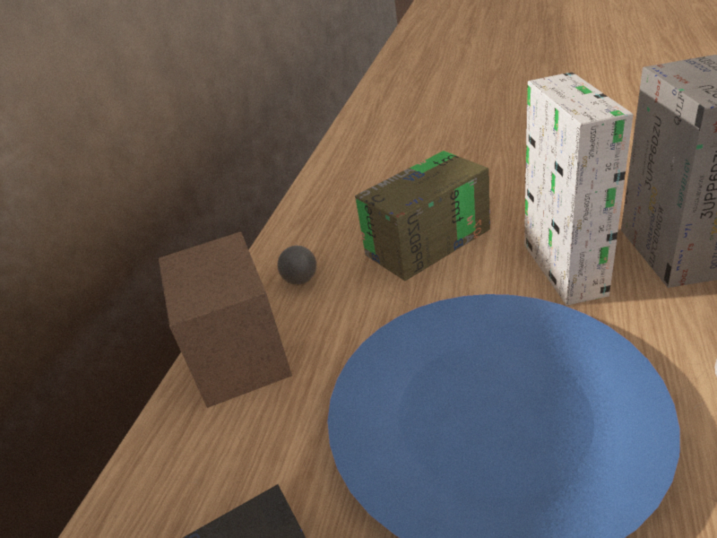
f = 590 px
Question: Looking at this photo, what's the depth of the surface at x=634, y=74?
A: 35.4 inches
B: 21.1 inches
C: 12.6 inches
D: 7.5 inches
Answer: A

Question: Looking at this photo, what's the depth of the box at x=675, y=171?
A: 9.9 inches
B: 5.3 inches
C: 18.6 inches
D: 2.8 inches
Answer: C

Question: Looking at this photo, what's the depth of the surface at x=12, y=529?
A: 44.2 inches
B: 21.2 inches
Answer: B

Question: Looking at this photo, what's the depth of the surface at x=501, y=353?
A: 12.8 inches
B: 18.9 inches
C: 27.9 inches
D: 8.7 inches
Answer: B

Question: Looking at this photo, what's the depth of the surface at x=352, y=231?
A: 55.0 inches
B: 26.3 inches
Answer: B

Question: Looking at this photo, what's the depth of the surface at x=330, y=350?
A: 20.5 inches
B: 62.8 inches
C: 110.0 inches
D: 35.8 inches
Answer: A

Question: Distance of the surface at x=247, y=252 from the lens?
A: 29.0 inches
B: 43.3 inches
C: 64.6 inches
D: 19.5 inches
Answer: D

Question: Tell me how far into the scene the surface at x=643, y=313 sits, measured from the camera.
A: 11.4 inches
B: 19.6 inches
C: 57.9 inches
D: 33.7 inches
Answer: B

